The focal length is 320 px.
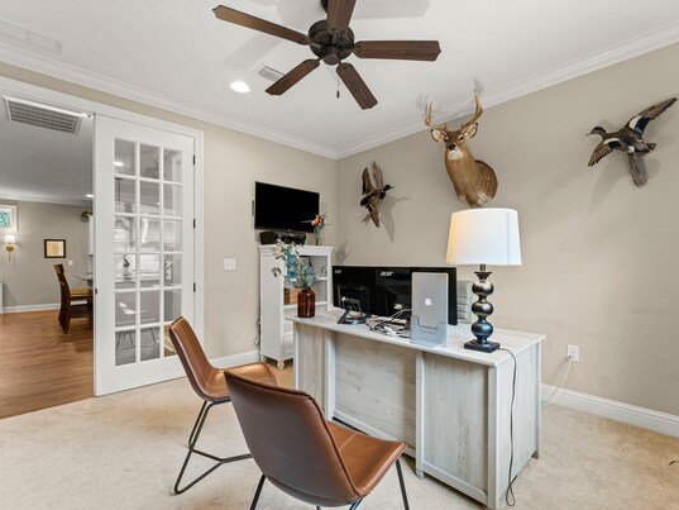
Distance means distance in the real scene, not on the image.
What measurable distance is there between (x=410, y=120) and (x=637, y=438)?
3.38 metres

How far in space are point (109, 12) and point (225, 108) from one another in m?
1.31

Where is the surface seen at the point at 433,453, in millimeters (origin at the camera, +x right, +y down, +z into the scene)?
(507, 1062, 1666)

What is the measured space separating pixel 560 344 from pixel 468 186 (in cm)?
157

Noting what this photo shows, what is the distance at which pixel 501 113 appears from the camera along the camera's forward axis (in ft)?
9.54

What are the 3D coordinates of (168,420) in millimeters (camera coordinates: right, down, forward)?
(-1256, 1237, 2495)

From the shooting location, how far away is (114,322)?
3.05 metres

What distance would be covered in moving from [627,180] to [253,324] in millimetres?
3775

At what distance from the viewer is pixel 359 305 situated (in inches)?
88.8

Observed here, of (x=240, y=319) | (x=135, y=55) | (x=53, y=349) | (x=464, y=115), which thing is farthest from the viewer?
(x=53, y=349)

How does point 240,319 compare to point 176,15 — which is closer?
point 176,15

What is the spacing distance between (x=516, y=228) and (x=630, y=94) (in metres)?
1.75

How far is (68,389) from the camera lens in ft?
10.4

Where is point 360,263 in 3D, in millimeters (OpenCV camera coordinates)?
(307, 120, 4261)

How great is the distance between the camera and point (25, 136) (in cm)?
438

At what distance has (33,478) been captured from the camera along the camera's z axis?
6.17 ft

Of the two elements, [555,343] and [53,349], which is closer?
[555,343]

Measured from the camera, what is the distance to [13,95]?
106 inches

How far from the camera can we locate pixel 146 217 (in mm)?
3240

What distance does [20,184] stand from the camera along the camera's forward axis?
22.7 feet

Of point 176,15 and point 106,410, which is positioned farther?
point 106,410

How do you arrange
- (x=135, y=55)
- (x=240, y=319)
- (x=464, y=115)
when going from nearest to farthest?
(x=135, y=55)
(x=464, y=115)
(x=240, y=319)

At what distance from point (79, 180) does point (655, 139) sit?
8.30 metres
